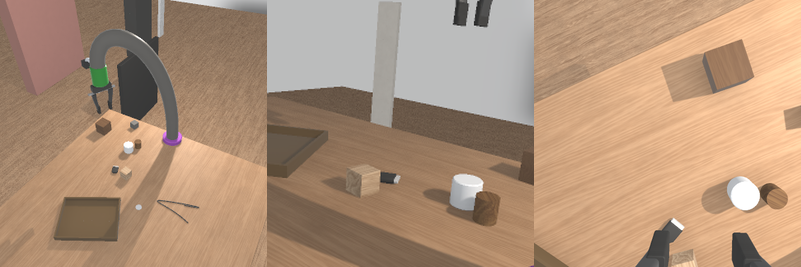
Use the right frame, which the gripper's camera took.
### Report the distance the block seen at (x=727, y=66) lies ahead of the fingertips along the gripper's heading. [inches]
7.3

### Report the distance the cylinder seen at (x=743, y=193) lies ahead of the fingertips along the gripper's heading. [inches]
8.2

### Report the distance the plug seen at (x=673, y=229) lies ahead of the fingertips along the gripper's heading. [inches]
9.3

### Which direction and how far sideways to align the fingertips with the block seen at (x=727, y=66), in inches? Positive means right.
+1.8

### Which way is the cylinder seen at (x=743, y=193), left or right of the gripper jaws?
right

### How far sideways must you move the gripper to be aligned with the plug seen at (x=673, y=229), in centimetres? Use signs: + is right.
-3.0

